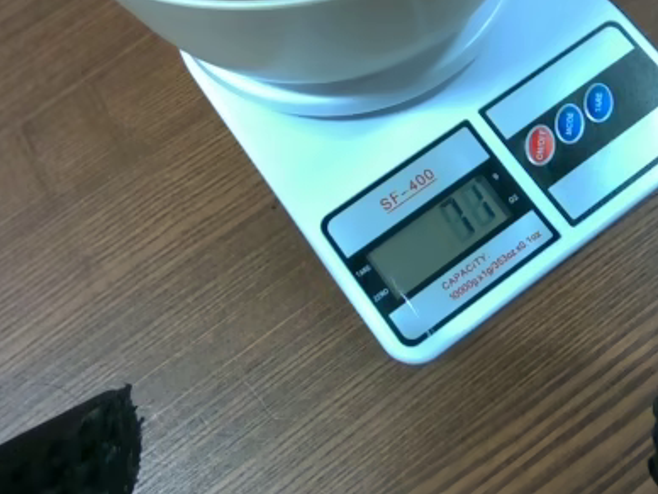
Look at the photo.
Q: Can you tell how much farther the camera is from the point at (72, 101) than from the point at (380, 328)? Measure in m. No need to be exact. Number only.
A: 0.08
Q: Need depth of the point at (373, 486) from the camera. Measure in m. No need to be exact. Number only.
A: 0.19
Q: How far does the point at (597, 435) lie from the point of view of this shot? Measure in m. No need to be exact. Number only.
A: 0.18
